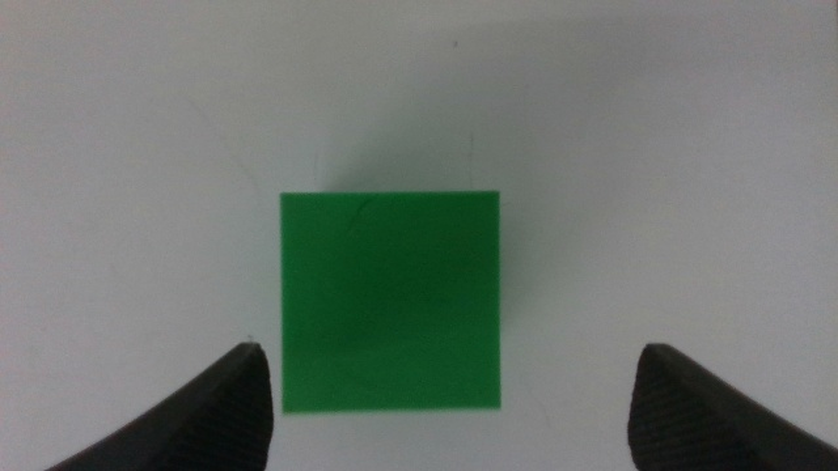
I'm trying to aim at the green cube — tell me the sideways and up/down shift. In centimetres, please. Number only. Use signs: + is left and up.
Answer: (1.3, 1.3)
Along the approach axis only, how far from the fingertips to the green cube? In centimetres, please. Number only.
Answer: 2.4
